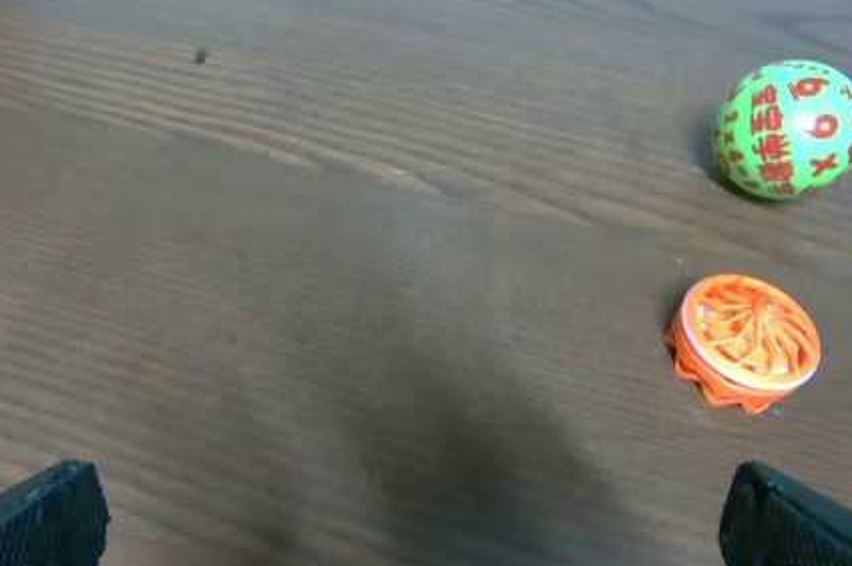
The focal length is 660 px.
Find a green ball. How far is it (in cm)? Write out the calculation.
Pixel: (788, 135)
Opposite edges: (789, 61), (789, 197)
Span in the image = 197 - 61 = 136 px
True span ≈ 6.3 cm
Distance from the camera = focal length * true span / span in the image = 660 * 6.3 / 136 = 30.6 cm
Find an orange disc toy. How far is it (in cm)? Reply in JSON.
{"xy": [744, 340], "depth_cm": 24.2}
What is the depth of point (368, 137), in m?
0.34
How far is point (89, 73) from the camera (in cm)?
35.3
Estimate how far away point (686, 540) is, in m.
0.22
